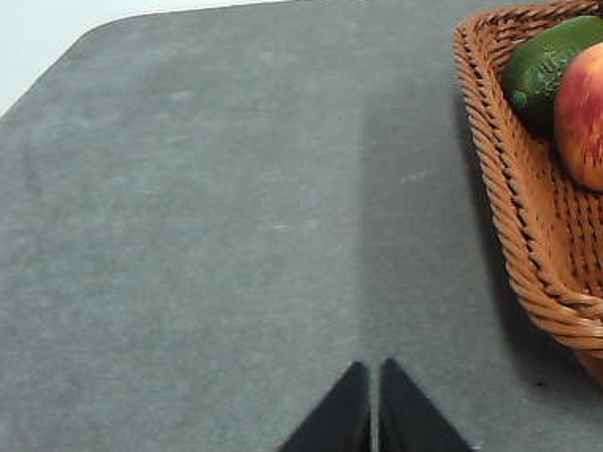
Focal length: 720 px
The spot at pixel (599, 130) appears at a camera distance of 30.9 centimeters.
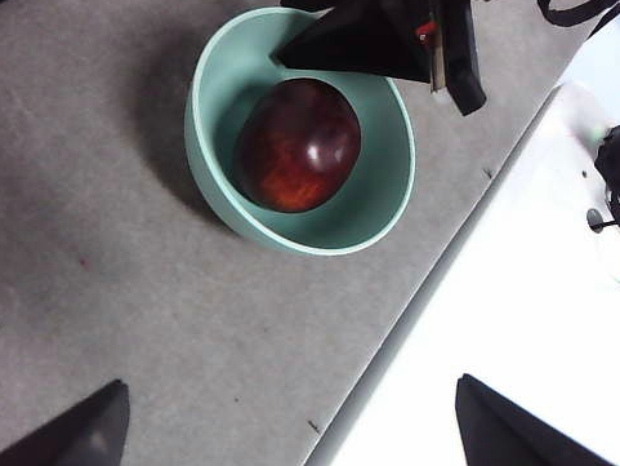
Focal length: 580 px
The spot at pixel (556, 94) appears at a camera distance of 48.2 centimeters.
